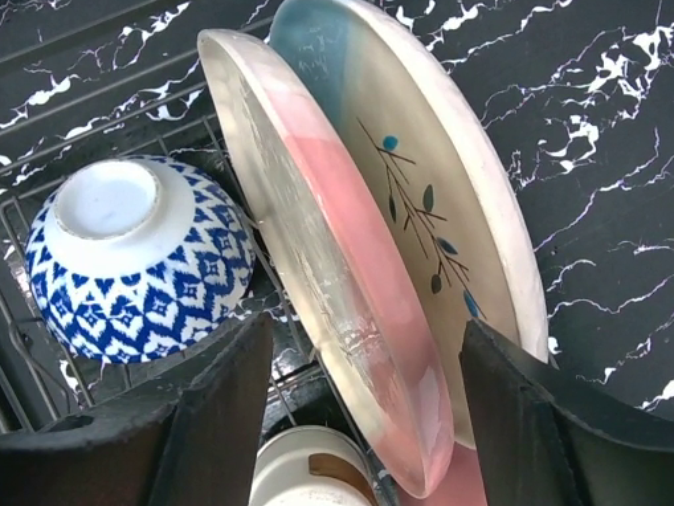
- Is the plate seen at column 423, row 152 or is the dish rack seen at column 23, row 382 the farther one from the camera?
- the dish rack
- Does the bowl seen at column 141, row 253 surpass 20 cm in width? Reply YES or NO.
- NO
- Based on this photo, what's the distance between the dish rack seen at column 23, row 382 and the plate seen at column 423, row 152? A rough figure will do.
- 30 cm
